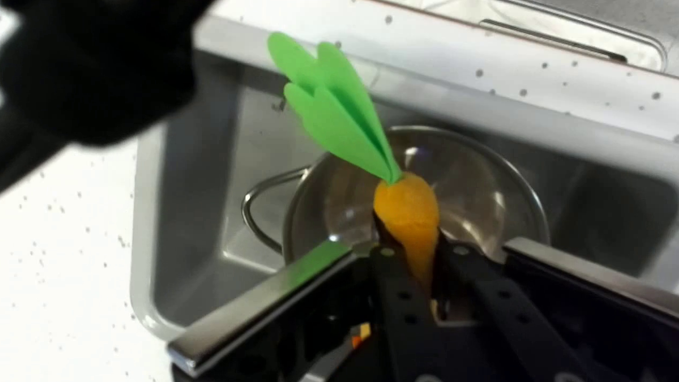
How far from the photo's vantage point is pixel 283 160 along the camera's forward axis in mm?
252

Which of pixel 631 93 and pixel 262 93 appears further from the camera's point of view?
pixel 262 93

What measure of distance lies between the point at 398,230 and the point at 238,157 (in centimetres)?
15.1

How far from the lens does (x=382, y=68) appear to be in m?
0.17

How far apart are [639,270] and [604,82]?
8.5cm

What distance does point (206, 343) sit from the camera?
8.8 cm

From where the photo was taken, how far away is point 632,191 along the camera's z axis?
0.18m

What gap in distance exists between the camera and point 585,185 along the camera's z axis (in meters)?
0.21

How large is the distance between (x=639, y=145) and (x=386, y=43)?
110 mm

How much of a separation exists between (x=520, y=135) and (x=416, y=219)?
62 mm

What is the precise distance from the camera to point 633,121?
0.512 ft

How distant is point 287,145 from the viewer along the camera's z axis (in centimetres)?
24.8

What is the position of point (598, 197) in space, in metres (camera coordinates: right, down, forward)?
(0.131, 0.003, 0.198)

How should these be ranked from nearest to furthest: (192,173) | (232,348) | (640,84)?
(232,348), (640,84), (192,173)

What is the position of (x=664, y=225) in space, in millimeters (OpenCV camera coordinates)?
(137, 15, 165)

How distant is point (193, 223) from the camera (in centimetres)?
24.9

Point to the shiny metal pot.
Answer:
(509, 186)

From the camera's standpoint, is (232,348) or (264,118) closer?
(232,348)
